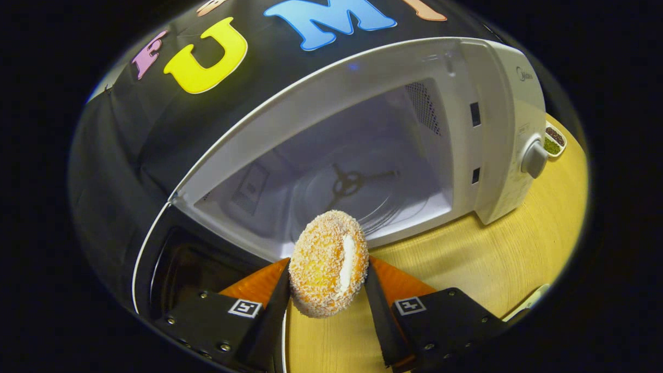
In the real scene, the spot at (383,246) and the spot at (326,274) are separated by 16.7 centimeters, point to point.
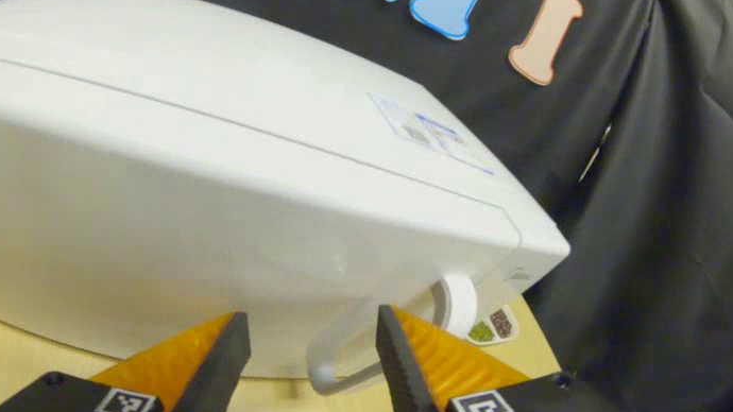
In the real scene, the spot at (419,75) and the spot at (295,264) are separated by 63.5 centimeters, point to point.
